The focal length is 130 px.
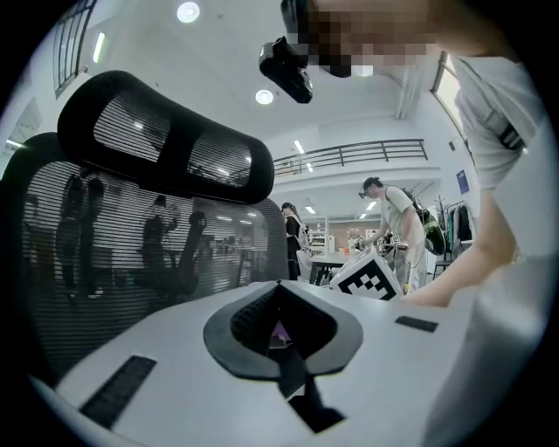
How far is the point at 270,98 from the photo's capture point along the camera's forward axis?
9.989ft

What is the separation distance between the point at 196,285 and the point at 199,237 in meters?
0.074

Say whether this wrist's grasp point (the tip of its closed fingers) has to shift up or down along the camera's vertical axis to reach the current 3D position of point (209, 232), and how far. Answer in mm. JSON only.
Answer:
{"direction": "up", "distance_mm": 34}

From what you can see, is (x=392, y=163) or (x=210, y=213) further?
(x=392, y=163)

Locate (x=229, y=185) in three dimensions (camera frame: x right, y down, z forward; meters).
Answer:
(-0.085, -0.061, 0.215)

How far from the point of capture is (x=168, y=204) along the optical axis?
0.158 m

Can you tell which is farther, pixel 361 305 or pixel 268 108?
pixel 268 108

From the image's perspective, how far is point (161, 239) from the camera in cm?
14.2

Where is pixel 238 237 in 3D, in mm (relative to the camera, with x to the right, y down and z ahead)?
(-76, 32, 237)

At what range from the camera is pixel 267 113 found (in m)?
3.637

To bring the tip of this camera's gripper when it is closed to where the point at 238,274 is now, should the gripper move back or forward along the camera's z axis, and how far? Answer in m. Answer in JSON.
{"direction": "forward", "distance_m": 0.108}

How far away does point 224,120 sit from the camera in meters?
3.899

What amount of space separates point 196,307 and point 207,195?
0.605 feet

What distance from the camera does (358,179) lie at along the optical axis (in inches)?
118.84

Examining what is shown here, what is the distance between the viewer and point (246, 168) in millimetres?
227

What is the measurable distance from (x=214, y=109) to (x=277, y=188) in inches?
141.58

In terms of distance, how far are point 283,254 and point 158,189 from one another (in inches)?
10.50

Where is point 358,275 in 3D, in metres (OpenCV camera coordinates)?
(0.089, 0.061, 0.128)

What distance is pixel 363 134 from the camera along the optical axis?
125.48 inches

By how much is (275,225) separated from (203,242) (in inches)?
6.49

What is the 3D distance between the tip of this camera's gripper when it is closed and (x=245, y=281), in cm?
14.2

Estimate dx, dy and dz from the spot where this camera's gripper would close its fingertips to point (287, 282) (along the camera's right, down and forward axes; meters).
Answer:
(-0.001, -0.003, -0.008)

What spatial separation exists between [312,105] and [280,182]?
264.3 centimetres

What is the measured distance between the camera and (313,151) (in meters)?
3.903

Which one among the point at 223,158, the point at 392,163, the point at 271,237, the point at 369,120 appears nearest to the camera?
the point at 223,158

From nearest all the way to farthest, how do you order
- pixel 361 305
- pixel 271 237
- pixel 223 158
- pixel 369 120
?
1. pixel 361 305
2. pixel 223 158
3. pixel 271 237
4. pixel 369 120

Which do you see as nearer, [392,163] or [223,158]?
[223,158]
